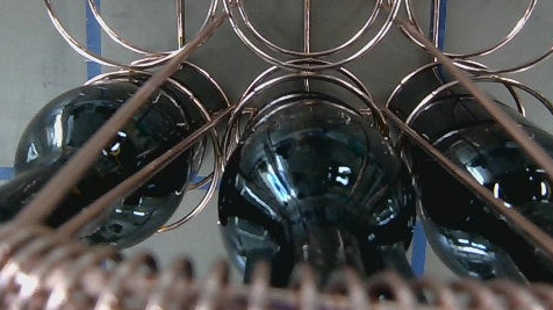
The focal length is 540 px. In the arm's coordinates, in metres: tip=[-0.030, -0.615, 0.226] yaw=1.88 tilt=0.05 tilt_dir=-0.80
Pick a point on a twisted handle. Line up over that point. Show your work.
Twisted handle: pixel (260, 304)
Where the gripper would land: (316, 129)
Offset right in the picture ≈ -0.015 m
Offset up in the picture ≈ 0.019 m (as if seen from straight overhead; perspective puts the point's pixel below the landing spot)
Picture right, in the arm's axes = (cos(yaw), sin(yaw)) = (cos(1.88), sin(1.88)) = (-0.304, 0.953)
Picture up, in the arm's axes = (-sin(yaw), cos(yaw)) = (-0.953, -0.304)
Move = offset right × picture right + offset up × picture up = -0.015 × (-0.304, 0.953) + 0.019 × (-0.953, -0.304) = (-0.014, -0.020) m
Goal = tip + move = (-0.030, -0.615) + (-0.014, -0.020) = (-0.044, -0.635) m
Length of the move = √((-0.014)² + (-0.020)²) = 0.024 m
Lined up before the move (within 0.02 m)? 0.024 ≥ 0.02, so no
